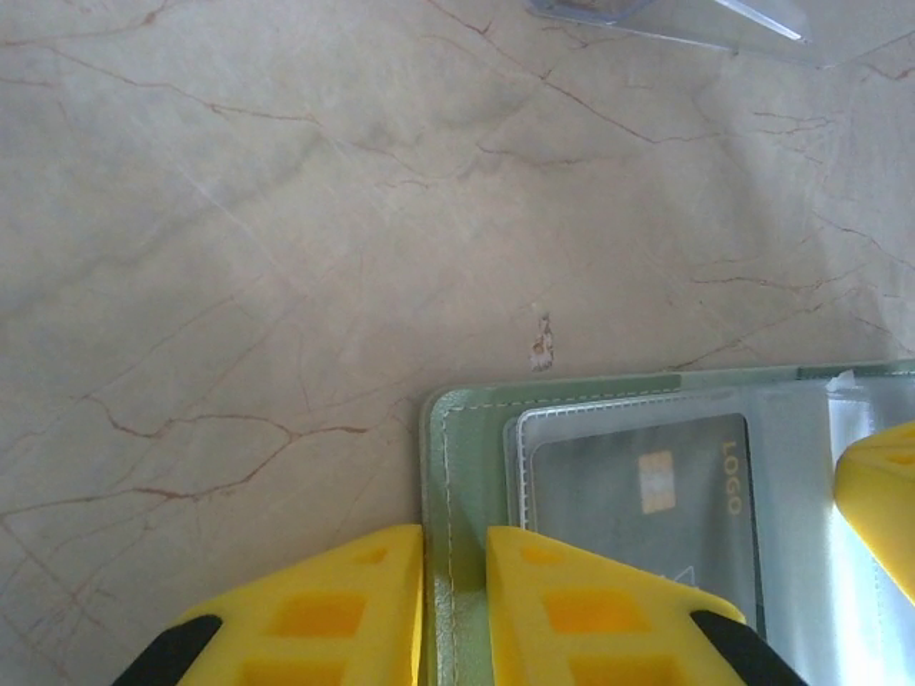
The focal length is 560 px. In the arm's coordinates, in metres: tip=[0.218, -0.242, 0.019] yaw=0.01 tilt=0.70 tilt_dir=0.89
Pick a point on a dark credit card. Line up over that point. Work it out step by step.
Dark credit card: pixel (644, 486)
Spot straight below the gripper: (452, 556)
Gap right in the picture ≈ 0.043 m
Gap up in the picture ≈ 0.008 m
Picture right, in the arm's axes = (cos(yaw), sin(yaw)) = (cos(0.01), sin(0.01)) = (1.000, 0.010)
Picture up, in the arm's axes = (-sin(yaw), cos(yaw)) = (-0.010, 1.000)
Move = gap right × picture right + gap up × picture up = 0.043 × (1.000, 0.010) + 0.008 × (-0.010, 1.000) = (0.043, 0.008) m
Target = tip + move = (0.218, -0.242) + (0.043, 0.008) = (0.261, -0.234) m
Length of the move = √(0.043² + 0.008²) = 0.044 m
Lined up before moving (within 0.02 m)? 0.044 ≥ 0.02, so no
